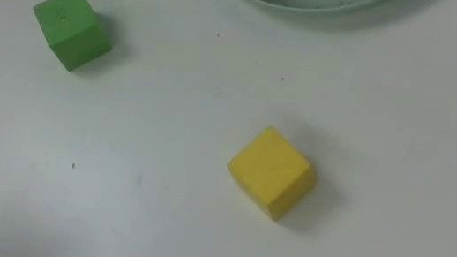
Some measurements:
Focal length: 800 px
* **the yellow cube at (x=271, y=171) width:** 0.045 metres.
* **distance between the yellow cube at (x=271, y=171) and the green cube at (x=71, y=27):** 0.164 metres.
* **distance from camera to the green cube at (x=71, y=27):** 0.515 metres.
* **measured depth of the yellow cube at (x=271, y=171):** 0.455 metres.
